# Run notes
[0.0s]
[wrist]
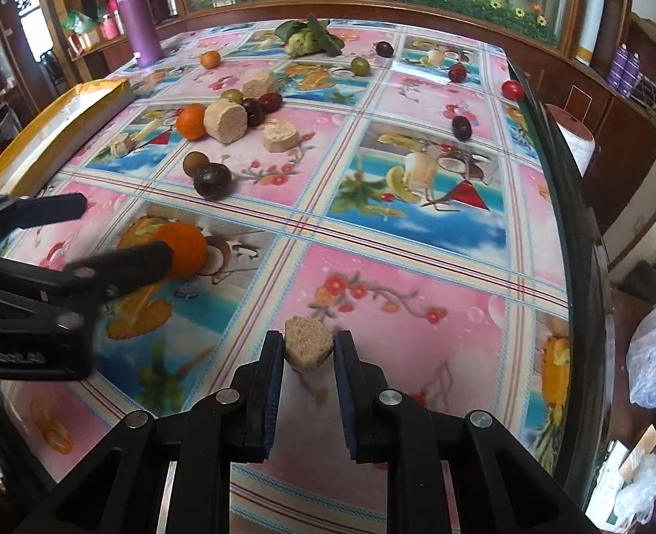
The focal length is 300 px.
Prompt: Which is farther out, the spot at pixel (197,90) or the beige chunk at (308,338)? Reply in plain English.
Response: The spot at pixel (197,90) is further away.

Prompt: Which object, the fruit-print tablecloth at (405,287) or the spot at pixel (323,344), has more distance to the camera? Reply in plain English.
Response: the fruit-print tablecloth at (405,287)

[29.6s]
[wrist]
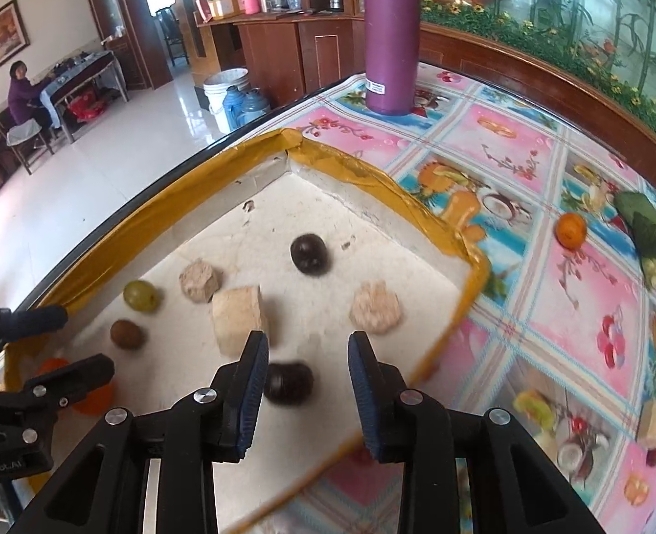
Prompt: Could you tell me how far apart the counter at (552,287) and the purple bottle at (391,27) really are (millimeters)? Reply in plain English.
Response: I get 287 mm.

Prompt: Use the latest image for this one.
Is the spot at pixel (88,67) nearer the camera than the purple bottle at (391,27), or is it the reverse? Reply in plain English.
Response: The purple bottle at (391,27), it seems.

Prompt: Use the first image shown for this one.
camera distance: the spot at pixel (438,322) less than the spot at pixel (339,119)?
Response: yes

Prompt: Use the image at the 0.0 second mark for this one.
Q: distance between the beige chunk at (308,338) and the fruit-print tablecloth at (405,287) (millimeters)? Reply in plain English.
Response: approx 70 mm

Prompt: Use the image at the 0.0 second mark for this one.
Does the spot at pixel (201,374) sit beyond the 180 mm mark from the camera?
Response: no

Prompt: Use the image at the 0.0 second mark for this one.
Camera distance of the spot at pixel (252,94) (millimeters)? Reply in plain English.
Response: Roughly 260 mm from the viewpoint.

